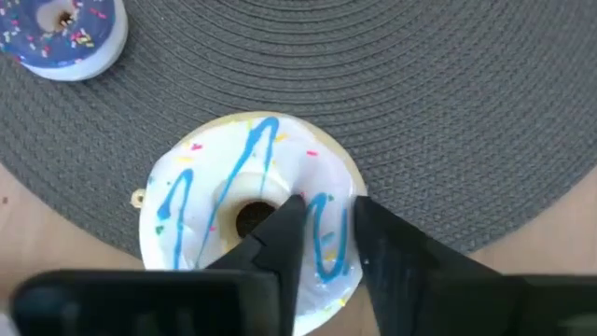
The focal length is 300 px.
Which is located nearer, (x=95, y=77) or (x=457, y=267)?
(x=457, y=267)

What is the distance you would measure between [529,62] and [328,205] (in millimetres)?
115

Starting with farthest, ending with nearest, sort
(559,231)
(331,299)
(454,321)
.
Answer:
(559,231) > (331,299) > (454,321)

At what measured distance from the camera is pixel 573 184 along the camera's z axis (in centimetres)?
12.7

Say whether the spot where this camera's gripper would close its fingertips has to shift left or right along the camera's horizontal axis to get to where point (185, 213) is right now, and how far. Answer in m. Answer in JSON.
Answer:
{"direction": "left", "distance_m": 0.047}

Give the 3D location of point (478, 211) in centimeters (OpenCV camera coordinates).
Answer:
(7.6, 1.8, 12.6)

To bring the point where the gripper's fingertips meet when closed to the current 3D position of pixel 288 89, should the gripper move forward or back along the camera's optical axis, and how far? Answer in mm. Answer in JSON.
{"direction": "forward", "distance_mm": 23}

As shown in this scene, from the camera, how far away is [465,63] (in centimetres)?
13.3

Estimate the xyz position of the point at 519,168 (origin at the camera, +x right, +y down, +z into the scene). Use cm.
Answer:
(9.4, 0.0, 12.8)

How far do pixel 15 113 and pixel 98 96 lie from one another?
37 millimetres

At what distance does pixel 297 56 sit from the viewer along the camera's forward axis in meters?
0.133

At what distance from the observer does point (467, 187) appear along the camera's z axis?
5.02 inches

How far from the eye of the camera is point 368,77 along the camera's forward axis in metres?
0.132

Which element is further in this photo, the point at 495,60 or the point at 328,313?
the point at 495,60

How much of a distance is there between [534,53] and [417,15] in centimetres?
5.5

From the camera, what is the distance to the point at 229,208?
0.105 m

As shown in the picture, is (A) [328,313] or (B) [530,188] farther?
(B) [530,188]

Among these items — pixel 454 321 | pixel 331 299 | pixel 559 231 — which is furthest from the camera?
pixel 559 231

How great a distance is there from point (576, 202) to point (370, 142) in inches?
3.58

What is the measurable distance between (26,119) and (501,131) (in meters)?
0.207

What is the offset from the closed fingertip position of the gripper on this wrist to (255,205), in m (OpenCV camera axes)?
(-0.026, -0.005, 0.002)

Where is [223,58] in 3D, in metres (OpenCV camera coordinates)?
(-0.033, -0.048, 0.134)

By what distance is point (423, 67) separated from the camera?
0.133 meters

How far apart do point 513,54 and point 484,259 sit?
0.091 metres

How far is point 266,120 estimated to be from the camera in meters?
0.099

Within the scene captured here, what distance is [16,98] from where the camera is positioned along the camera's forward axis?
13.2cm

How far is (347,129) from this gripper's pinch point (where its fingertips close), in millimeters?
42
